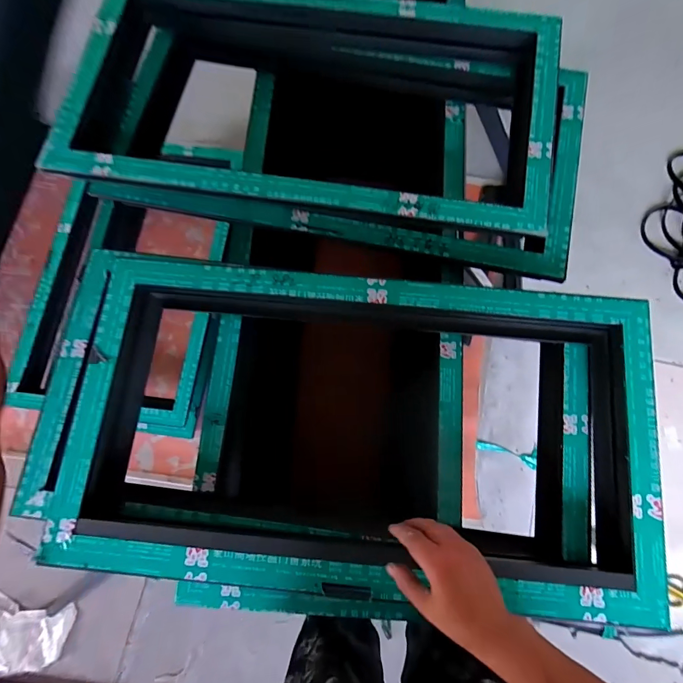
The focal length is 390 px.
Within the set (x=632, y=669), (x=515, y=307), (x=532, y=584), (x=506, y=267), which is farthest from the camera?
(x=632, y=669)

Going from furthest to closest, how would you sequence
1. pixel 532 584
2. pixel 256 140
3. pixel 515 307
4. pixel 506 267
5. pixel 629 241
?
pixel 629 241, pixel 256 140, pixel 506 267, pixel 515 307, pixel 532 584

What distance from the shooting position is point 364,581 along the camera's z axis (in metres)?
0.512

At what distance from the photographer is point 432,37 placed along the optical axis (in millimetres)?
832

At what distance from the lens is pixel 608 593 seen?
1.572ft

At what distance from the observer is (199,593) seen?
65.1 centimetres

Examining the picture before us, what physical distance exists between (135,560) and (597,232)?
2.003m

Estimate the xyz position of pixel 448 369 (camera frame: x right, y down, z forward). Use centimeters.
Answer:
(20.8, 5.6, 72.3)

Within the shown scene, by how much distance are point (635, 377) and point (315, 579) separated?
56.9 cm

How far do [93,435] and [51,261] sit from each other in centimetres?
105.2

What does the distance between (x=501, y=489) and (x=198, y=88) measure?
1765 millimetres

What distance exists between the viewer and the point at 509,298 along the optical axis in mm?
618

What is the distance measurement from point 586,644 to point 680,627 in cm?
32.9

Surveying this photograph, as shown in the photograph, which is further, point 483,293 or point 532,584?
point 483,293

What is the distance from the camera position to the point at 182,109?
150.8 centimetres

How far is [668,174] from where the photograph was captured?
1621mm

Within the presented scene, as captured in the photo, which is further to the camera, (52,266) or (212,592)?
(52,266)

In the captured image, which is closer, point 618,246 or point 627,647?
point 627,647

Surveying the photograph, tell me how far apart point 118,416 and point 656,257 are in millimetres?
1897

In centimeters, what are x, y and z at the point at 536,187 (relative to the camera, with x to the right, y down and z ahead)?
(34.3, -26.4, 67.4)

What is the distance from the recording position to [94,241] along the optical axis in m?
1.492

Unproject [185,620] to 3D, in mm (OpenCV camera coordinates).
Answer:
(-485, 885, 1201)

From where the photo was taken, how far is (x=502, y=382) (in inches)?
55.22
